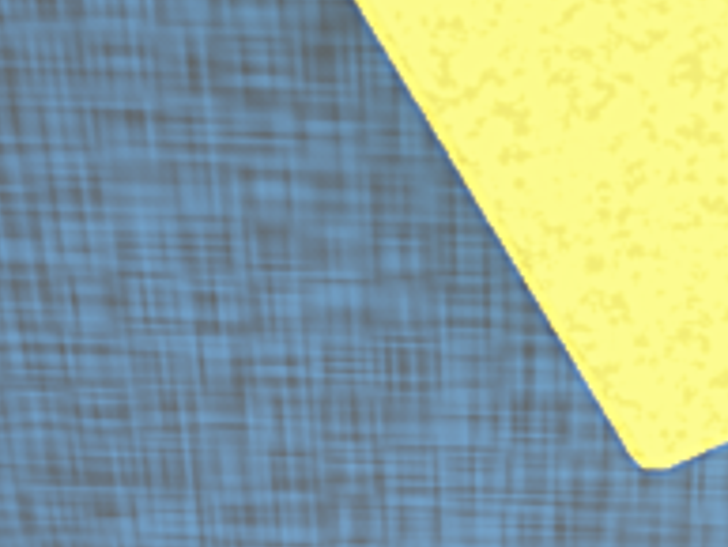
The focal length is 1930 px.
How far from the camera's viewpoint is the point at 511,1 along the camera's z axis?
7.88 inches

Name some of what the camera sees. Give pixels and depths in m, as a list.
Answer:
- sponge (692, 58): 0.200 m

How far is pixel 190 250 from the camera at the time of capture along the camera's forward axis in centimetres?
25.5

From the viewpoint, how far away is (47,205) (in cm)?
25.5

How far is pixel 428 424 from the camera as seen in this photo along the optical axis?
0.26m
